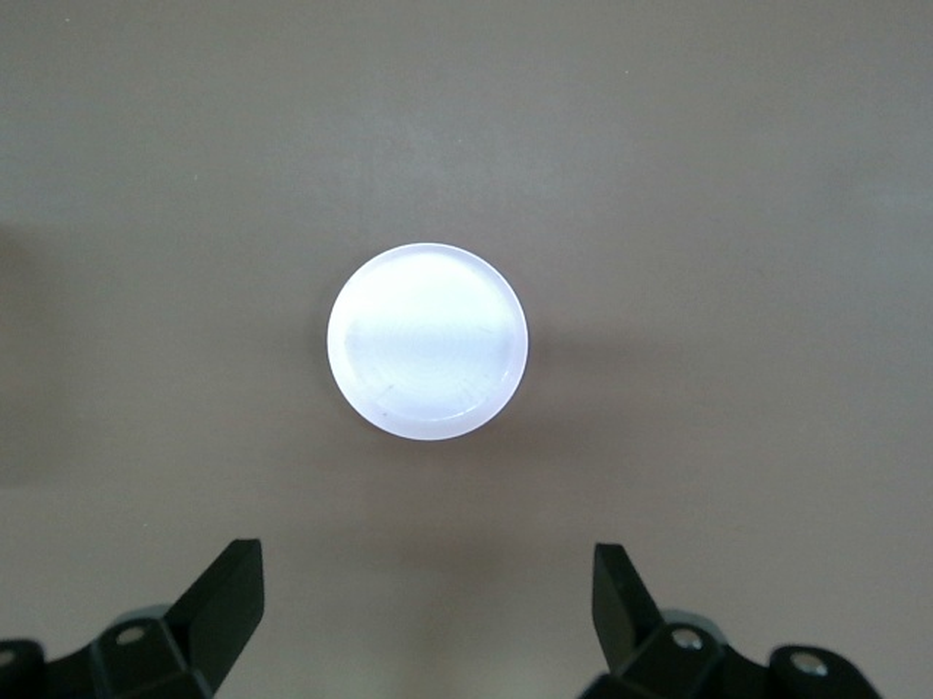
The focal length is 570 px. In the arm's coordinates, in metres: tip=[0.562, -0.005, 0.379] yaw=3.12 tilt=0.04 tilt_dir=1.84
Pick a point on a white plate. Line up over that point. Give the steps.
White plate: at (427, 340)
Going straight down, the gripper lands at: (449, 352)
Error right in the image ≈ -0.020 m
Error up in the image ≈ 0.013 m
Image right, in the arm's axes = (cos(yaw), sin(yaw)) = (cos(3.12), sin(3.12)) = (-1.000, 0.022)
Image up, in the arm's axes = (-sin(yaw), cos(yaw)) = (-0.022, -1.000)
Move = error right × image right + error up × image up = -0.020 × (-1.000, 0.022) + 0.013 × (-0.022, -1.000) = (0.020, -0.013) m
New position = tip + move = (0.562, -0.005) + (0.020, -0.013) = (0.582, -0.018) m
Length of the move = √(0.020² + (-0.013)²) = 0.024 m
Lined up before the move (within 0.02 m)? 0.024 ≥ 0.02, so no
